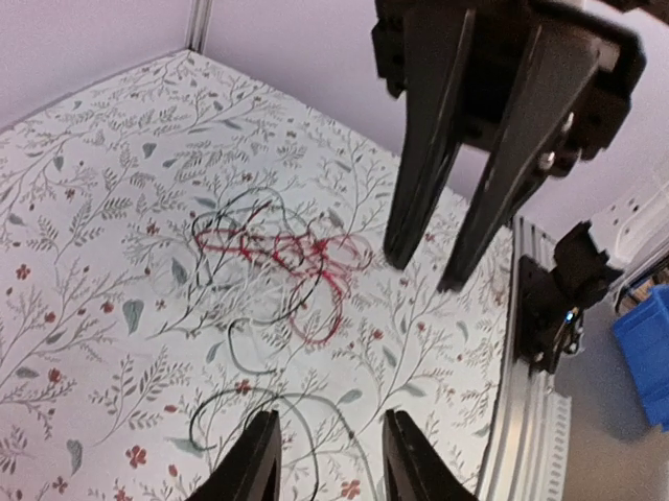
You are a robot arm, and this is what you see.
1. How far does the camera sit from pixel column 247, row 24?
about 580 mm
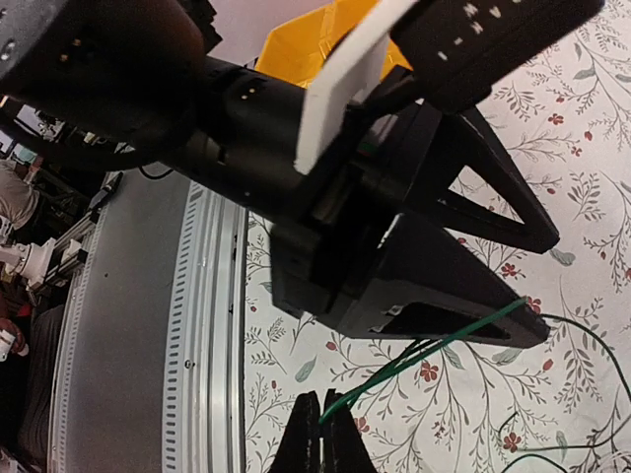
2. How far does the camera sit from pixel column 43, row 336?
about 650 mm
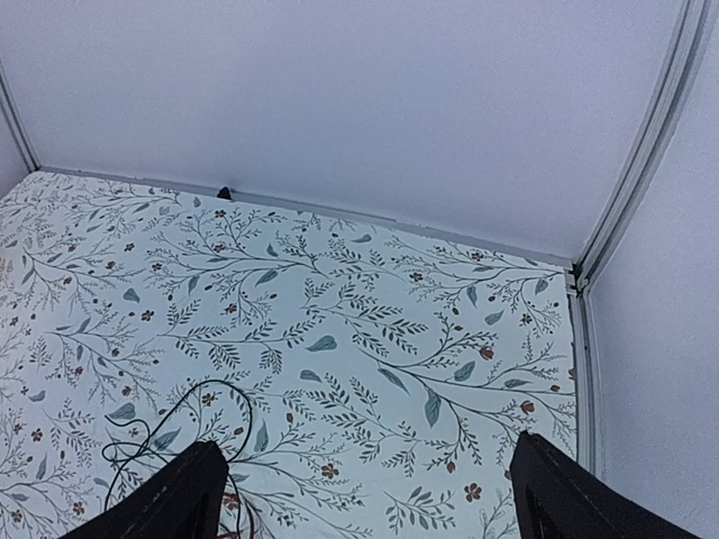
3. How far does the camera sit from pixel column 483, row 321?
about 415 mm
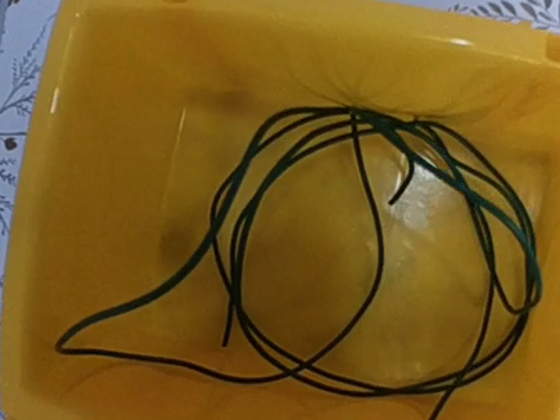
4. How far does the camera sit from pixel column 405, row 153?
about 166 mm
